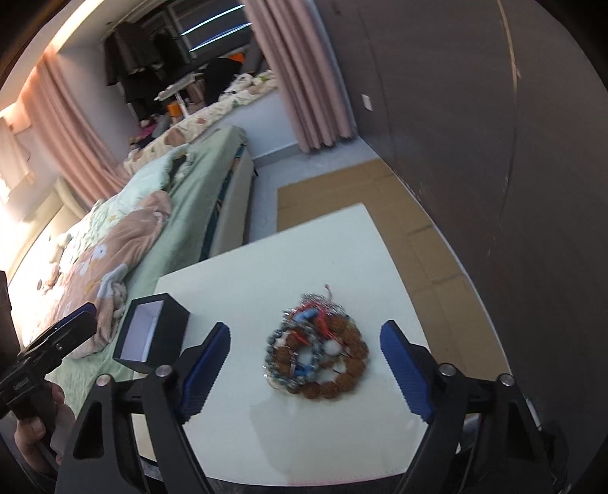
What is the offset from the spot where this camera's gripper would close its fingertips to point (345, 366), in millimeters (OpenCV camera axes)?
(41, 72, 89)

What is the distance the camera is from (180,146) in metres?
1.011

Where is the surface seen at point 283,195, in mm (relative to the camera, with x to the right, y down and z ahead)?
(-125, -392, 1381)

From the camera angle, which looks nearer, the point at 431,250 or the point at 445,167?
the point at 445,167

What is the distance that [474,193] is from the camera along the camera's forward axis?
19.72 inches

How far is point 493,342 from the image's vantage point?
0.493 meters

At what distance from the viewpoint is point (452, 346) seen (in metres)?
0.550

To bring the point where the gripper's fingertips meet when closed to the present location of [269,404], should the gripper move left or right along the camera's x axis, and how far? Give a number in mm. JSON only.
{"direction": "left", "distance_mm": 39}

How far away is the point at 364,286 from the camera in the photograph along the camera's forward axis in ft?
0.909

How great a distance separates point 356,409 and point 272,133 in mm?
1828

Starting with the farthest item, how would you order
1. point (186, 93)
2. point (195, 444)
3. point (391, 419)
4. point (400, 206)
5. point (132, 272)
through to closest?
point (186, 93)
point (400, 206)
point (132, 272)
point (195, 444)
point (391, 419)

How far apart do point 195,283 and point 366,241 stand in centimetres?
30.3

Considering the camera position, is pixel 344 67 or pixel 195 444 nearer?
pixel 195 444

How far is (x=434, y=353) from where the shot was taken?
1.840ft

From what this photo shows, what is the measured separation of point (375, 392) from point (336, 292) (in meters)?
0.133

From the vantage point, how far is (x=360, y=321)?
25.0cm

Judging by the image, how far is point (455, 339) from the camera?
0.560m

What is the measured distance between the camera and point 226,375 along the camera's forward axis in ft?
0.851

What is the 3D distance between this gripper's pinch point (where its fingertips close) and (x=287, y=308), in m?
0.171

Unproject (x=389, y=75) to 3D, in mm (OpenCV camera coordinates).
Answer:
(344, -740, 669)

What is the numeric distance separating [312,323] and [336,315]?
0.088 ft

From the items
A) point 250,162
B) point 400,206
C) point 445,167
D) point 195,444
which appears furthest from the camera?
point 250,162

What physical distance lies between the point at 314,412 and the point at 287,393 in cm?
3.8

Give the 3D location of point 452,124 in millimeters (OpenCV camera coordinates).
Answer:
(414, -379, 471)

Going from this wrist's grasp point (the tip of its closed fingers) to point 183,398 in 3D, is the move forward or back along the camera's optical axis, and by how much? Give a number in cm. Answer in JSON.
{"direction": "back", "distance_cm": 7.0}

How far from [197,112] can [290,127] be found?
0.762 metres

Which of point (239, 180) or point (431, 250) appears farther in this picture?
point (239, 180)
